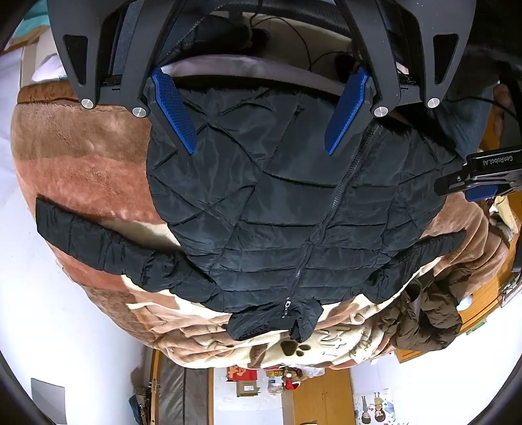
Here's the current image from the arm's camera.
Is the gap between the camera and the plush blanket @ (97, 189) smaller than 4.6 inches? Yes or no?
no
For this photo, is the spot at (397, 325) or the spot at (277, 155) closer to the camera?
the spot at (277, 155)
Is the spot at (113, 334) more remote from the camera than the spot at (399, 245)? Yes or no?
yes
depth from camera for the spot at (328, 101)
7 inches
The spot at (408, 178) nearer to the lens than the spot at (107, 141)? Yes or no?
no
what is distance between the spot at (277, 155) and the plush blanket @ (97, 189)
12 inches
